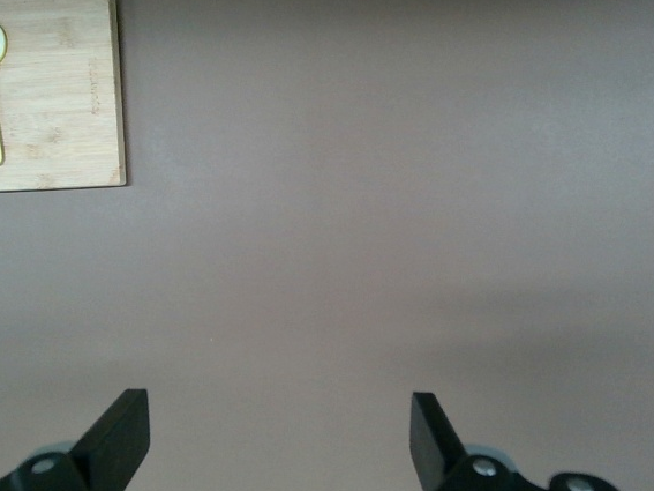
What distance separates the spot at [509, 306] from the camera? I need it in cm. 56.3
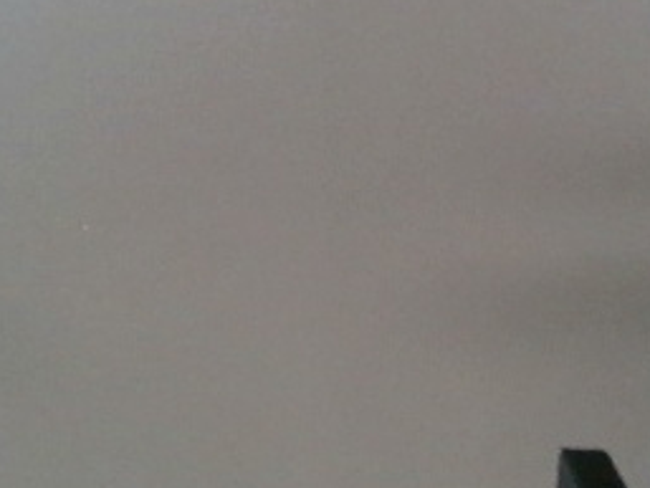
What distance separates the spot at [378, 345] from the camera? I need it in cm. 57.2
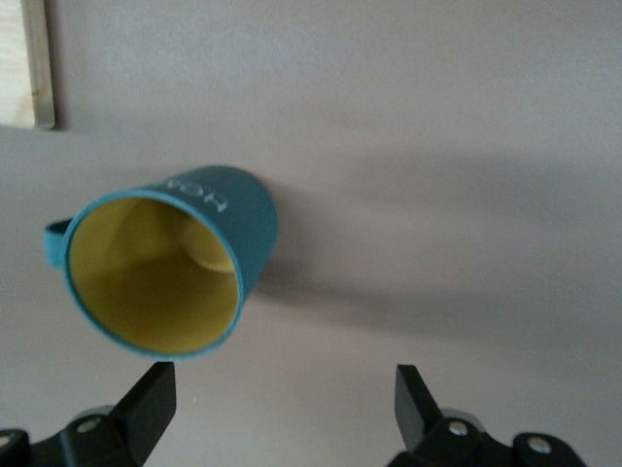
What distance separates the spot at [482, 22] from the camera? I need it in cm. 19.9
